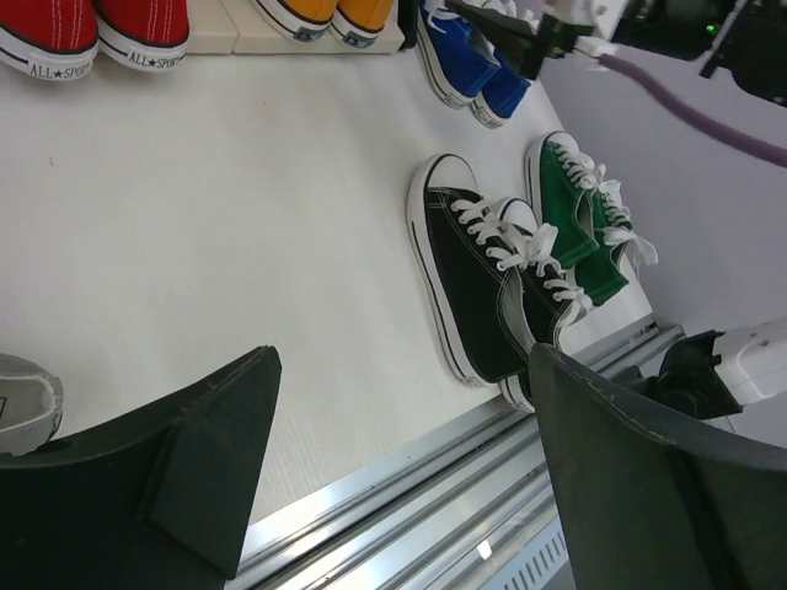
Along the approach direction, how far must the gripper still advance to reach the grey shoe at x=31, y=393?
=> 2 cm.
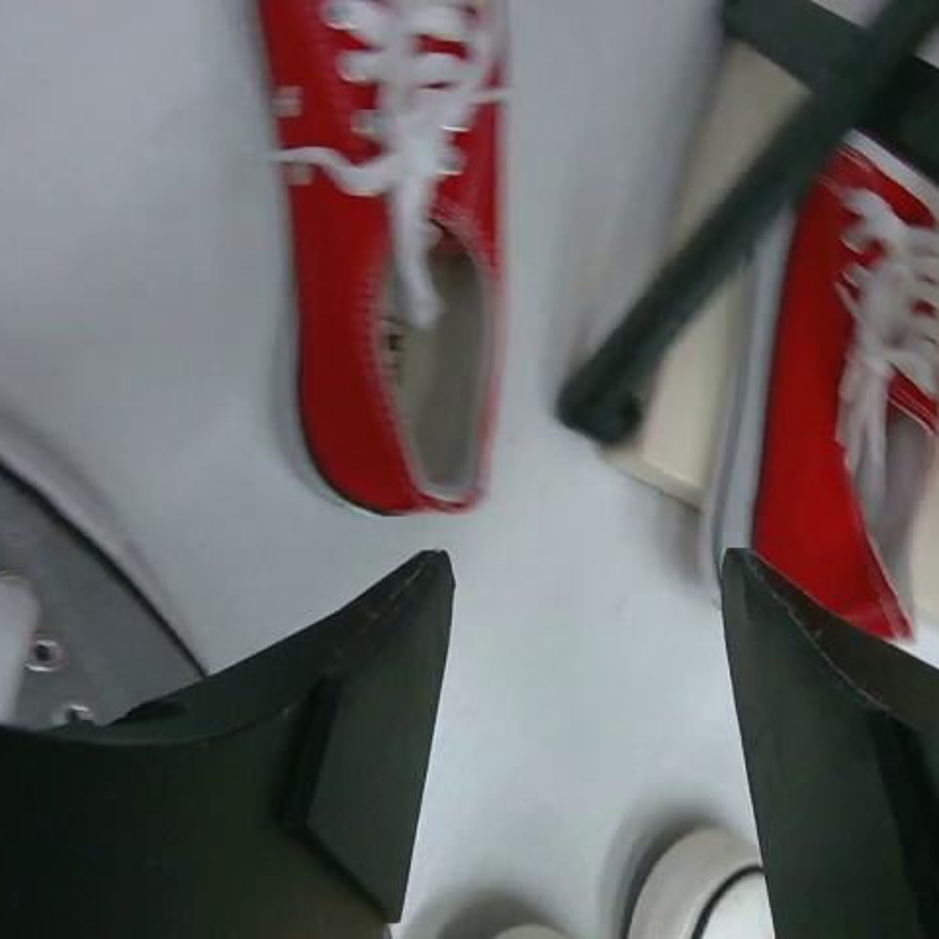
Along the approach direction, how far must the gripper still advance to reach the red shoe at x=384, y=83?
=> 14 cm.
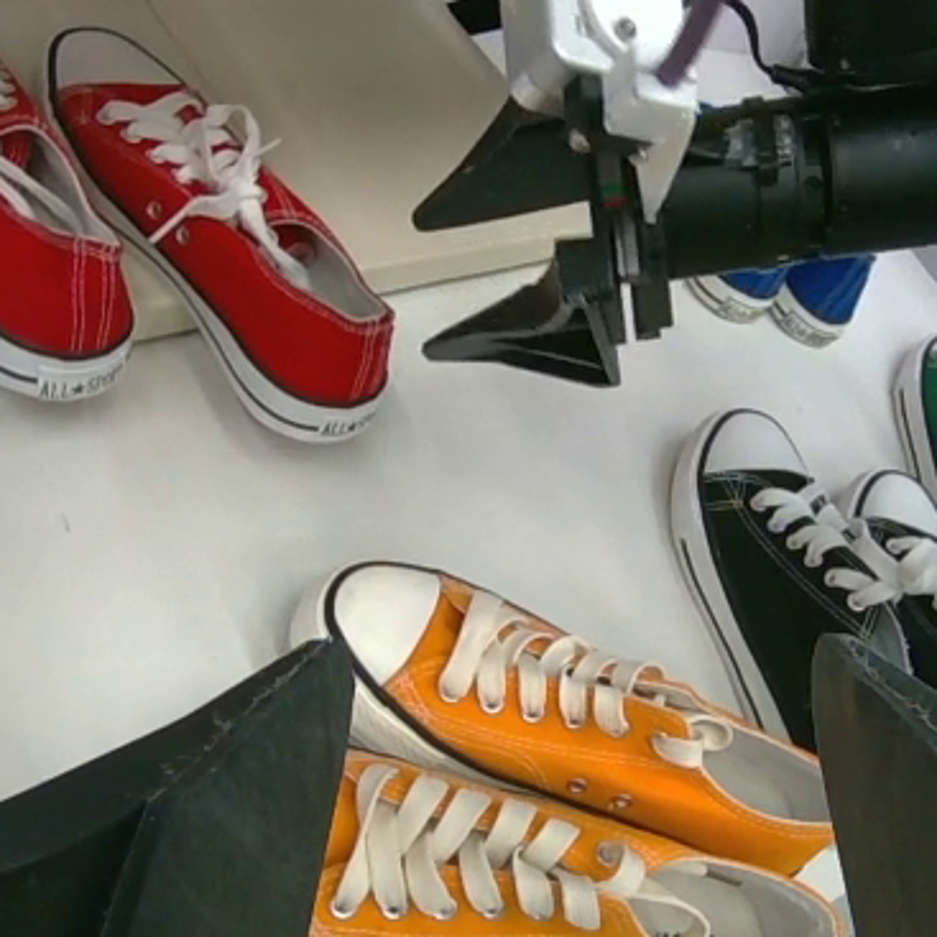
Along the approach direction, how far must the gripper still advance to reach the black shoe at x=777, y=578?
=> 23 cm.
